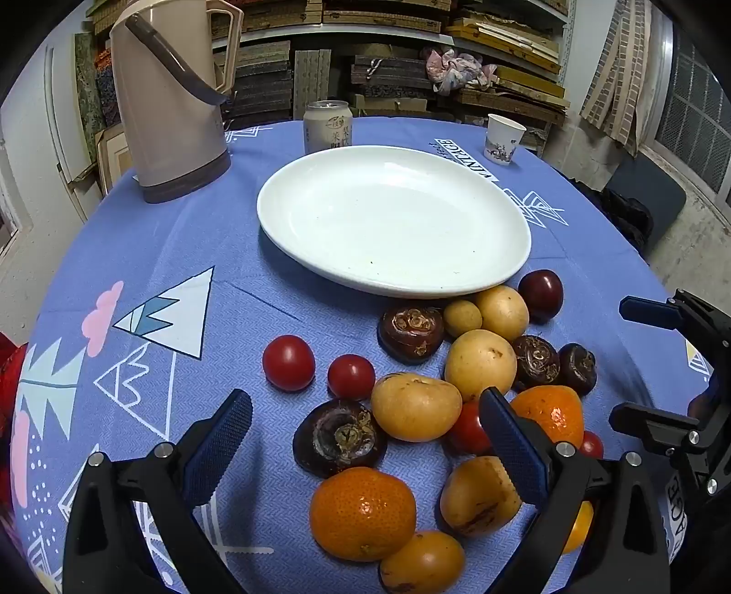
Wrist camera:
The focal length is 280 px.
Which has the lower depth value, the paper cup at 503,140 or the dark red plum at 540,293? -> dark red plum
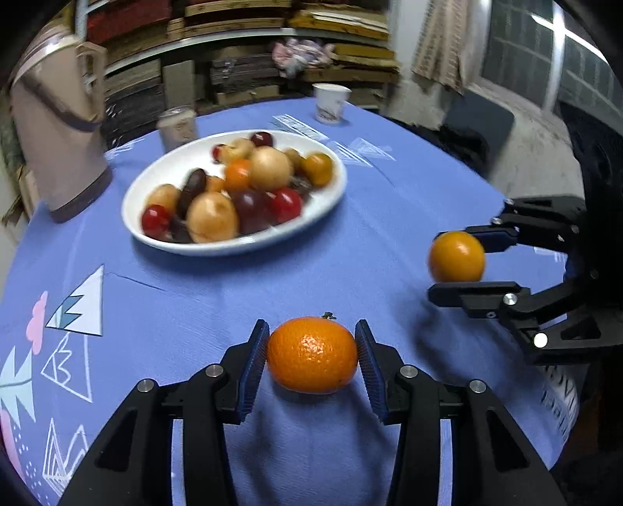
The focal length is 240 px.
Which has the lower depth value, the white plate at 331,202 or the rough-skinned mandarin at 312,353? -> rough-skinned mandarin
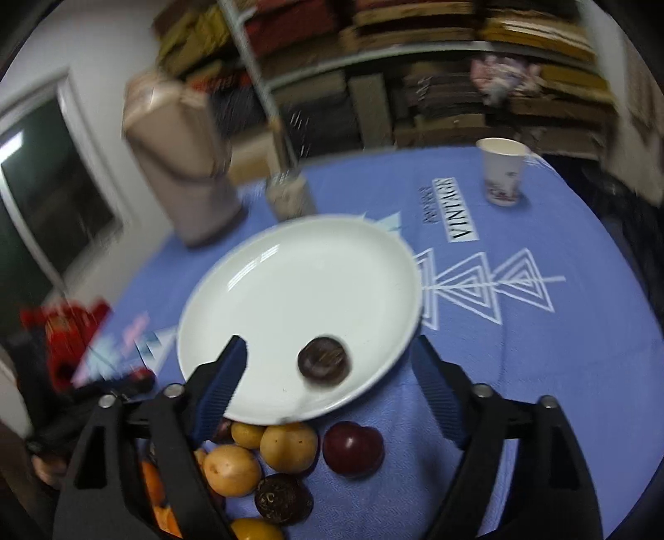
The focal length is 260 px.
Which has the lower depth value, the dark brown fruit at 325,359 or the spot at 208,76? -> dark brown fruit at 325,359
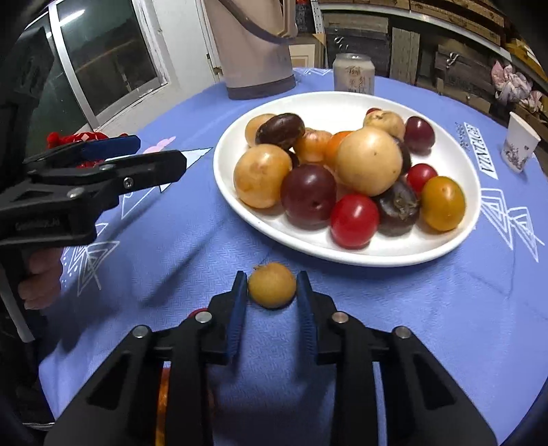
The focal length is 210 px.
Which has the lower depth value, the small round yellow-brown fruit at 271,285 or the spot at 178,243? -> small round yellow-brown fruit at 271,285
